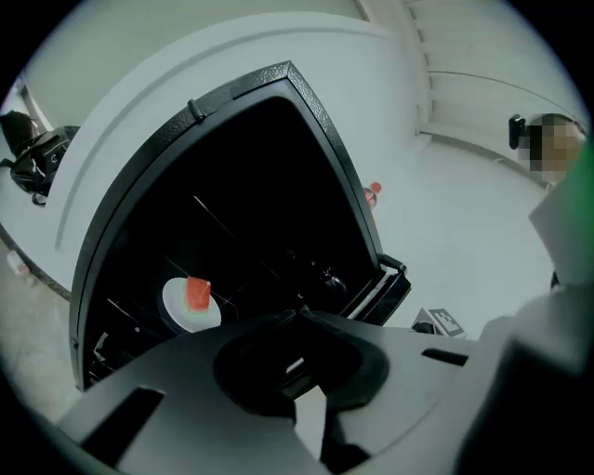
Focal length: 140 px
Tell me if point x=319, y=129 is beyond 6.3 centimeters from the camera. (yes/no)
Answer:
yes
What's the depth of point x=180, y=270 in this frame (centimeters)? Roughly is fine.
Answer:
I'd say 33 centimeters.
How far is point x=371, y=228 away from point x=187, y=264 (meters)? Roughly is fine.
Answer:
My estimate is 0.46 meters.
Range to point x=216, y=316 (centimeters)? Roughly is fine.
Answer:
Looks like 29 centimeters.
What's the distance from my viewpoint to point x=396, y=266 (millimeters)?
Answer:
Approximately 239 millimeters.
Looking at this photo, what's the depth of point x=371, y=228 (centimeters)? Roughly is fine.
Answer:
Maybe 21 centimeters.
